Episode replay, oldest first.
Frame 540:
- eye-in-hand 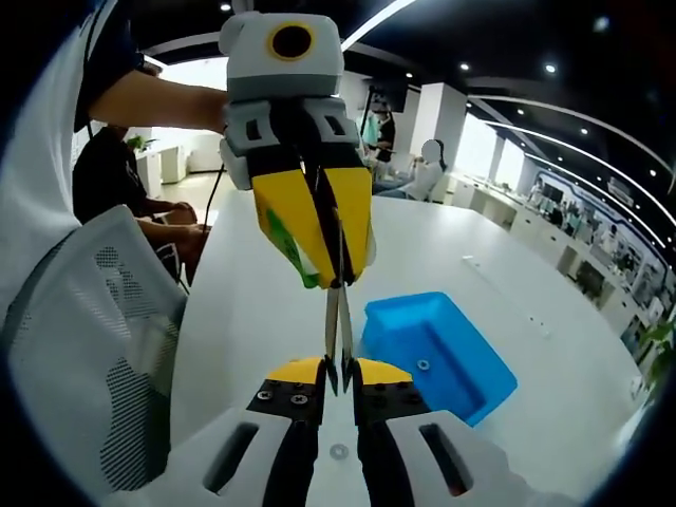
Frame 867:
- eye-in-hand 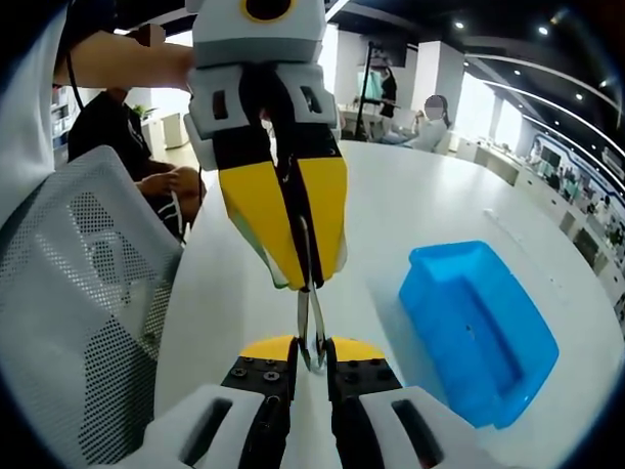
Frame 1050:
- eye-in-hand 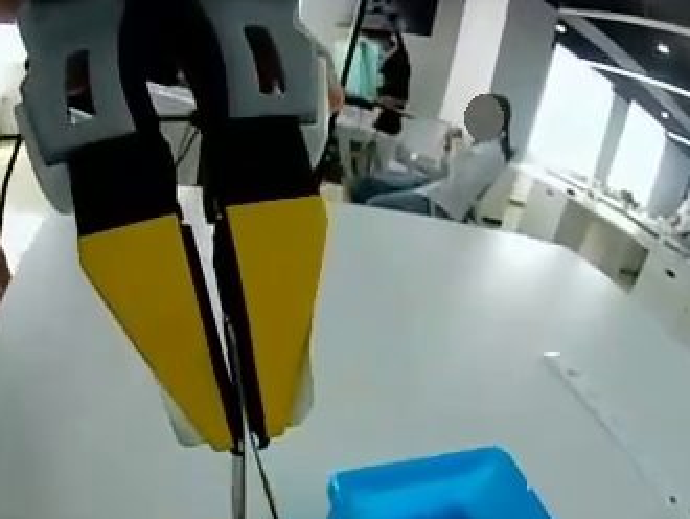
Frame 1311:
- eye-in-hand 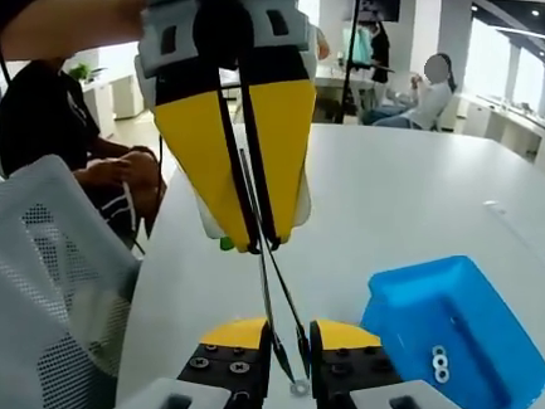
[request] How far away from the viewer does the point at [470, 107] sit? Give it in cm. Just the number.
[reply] 242.6
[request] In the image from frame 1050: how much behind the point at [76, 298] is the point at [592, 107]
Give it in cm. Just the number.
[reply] 429.9
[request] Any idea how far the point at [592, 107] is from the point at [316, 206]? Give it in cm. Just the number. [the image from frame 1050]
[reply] 584.2
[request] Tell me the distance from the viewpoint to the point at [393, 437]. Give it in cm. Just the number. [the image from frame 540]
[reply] 4.6
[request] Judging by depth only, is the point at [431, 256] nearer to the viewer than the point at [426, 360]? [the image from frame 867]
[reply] no
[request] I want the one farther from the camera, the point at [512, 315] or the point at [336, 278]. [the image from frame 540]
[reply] point at [512, 315]
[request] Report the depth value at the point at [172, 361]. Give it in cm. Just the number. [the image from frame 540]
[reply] 18.6
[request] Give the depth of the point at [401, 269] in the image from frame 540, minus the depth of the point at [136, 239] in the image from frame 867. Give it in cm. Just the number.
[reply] 23.6
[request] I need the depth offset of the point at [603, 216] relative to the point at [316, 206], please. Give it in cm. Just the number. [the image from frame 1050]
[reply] 263.5
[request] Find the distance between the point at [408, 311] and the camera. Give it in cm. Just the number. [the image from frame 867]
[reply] 17.8
